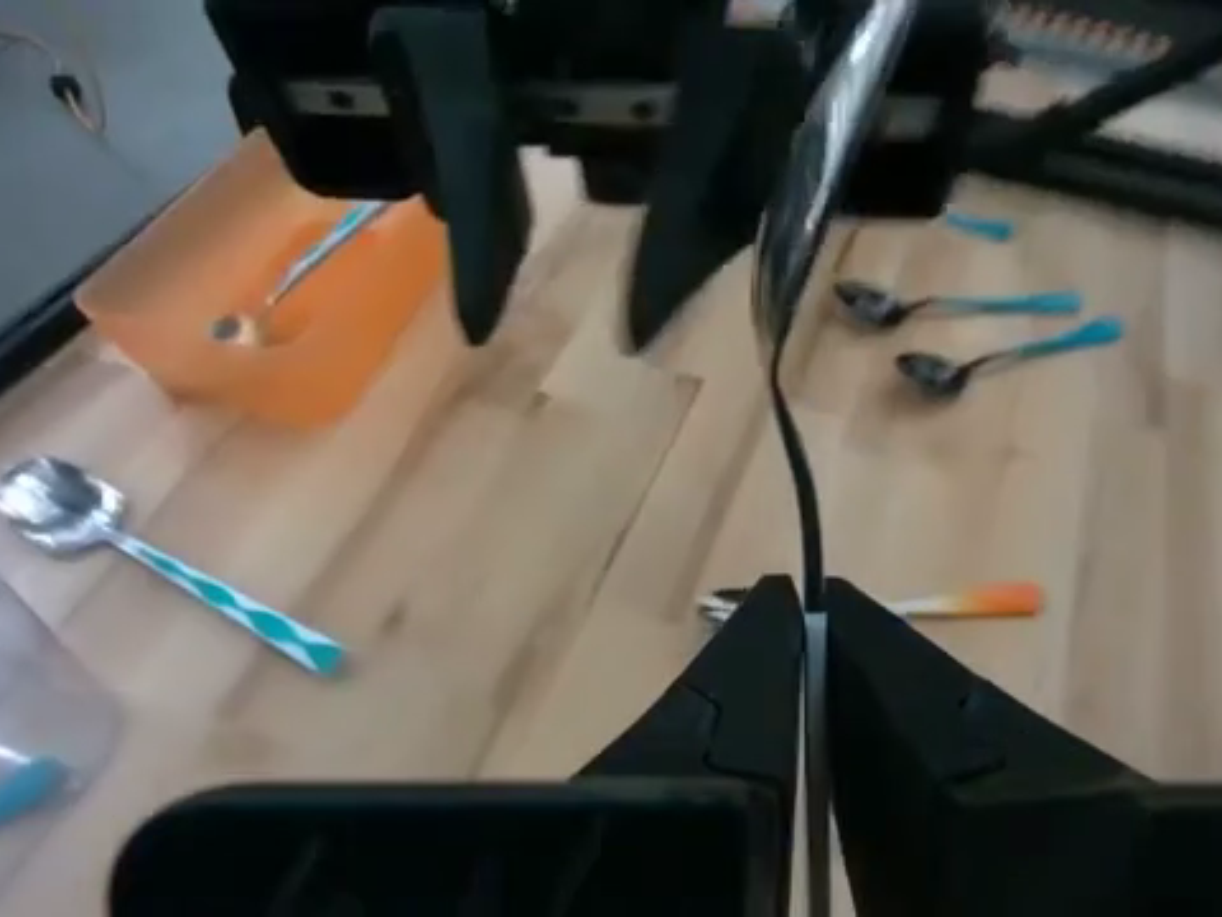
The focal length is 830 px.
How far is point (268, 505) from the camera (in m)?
0.42
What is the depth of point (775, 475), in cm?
45.0
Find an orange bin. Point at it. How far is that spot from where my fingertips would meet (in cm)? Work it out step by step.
Where the fingertips would meet: at (806, 610), depth ≈ 11.0 cm
Orange bin: at (194, 276), depth ≈ 48.4 cm
Ahead = object depth - fingertip depth = 48.4 - 11.0 = 37.4 cm
Right of the fingertips ≈ -32.7 cm
Down from the fingertips ≈ -13.1 cm
Distance = √(ahead² + right² + down²) = √(37.4² + (-32.7)² + (-13.1)²) = 51.4 cm
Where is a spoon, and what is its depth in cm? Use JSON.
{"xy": [57, 500], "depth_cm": 39.2}
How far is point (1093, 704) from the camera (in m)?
0.38
